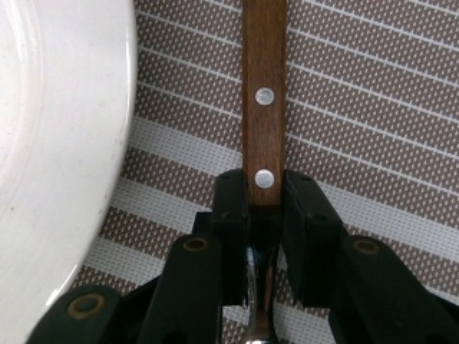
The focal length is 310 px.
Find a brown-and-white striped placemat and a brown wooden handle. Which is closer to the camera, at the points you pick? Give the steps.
Brown-and-white striped placemat: at (412, 70), depth ≈ 11.6 cm
Brown wooden handle: at (260, 146), depth ≈ 8.5 cm
Compare the depths: 8.5 < 11.6
Closer to the camera: brown wooden handle
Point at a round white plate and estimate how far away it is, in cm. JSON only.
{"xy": [32, 60], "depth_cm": 10.1}
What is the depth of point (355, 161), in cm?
11.4
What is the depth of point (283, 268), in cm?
9.2
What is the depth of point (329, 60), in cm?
11.7
